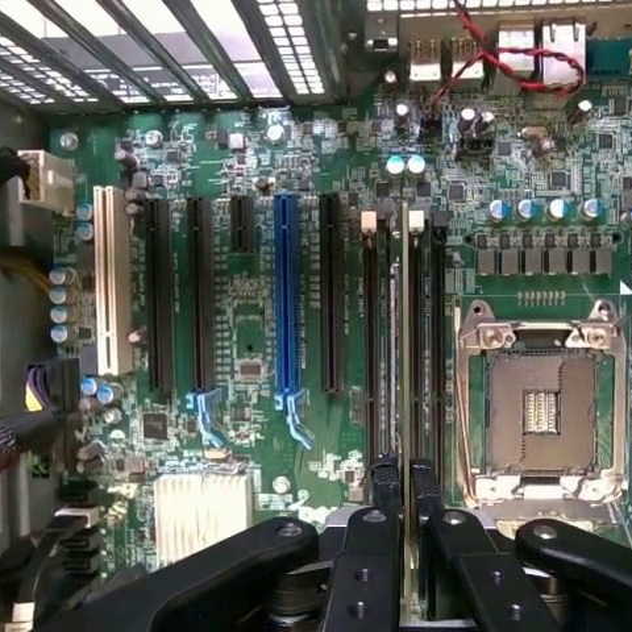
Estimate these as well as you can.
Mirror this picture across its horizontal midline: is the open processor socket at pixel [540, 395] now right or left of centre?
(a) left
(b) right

b

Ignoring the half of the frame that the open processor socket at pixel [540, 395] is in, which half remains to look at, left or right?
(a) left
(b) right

a

